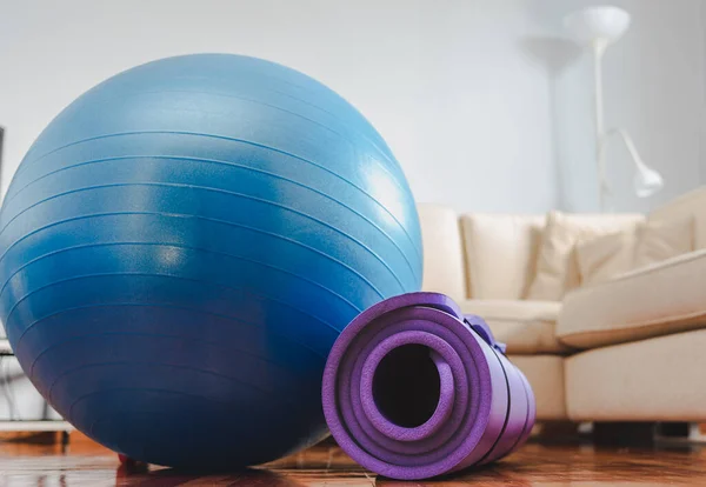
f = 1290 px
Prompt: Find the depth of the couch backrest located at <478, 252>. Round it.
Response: 5.0m.

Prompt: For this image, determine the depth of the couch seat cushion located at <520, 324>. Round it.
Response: 4.2m.

